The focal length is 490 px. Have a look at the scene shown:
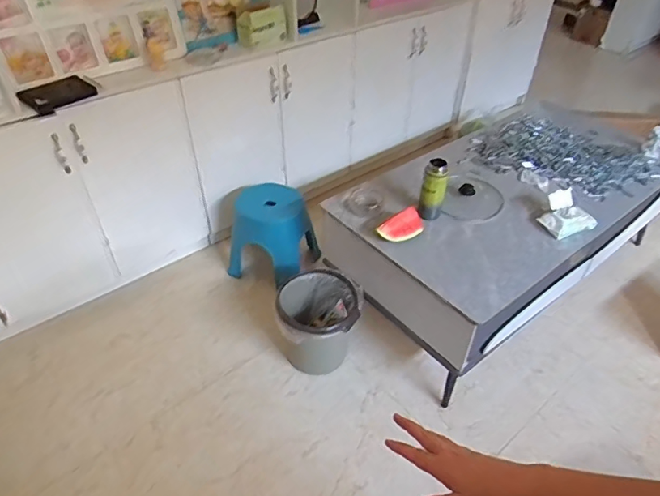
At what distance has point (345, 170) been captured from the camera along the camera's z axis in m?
2.615

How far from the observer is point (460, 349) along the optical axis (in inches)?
58.81

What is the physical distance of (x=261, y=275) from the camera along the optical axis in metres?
2.040

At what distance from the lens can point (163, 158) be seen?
187.4cm

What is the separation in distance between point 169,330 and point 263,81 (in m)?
1.041

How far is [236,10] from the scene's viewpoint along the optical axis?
186.4 cm

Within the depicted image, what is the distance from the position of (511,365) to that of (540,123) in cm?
99.4

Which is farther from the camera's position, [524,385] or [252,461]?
[524,385]

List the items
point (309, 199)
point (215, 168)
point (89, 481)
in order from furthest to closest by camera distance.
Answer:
point (309, 199)
point (215, 168)
point (89, 481)

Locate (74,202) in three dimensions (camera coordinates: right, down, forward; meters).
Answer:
(-0.875, -0.156, 1.699)

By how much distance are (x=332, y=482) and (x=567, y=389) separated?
0.871m

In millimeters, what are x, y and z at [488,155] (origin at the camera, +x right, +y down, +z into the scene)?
(655, -381, 2008)

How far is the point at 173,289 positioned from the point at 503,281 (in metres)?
1.261

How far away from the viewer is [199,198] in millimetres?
2044

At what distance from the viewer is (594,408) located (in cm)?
160.9

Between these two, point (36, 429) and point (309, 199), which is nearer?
point (36, 429)

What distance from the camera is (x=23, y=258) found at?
169.1cm

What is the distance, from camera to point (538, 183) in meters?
1.800

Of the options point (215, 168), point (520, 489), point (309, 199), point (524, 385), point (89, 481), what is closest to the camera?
point (520, 489)

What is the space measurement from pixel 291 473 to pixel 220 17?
162.9 centimetres

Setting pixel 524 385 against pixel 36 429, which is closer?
pixel 36 429

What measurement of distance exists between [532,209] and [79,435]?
5.411 ft

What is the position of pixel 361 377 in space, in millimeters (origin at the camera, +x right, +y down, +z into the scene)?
(113, 460, 1723)
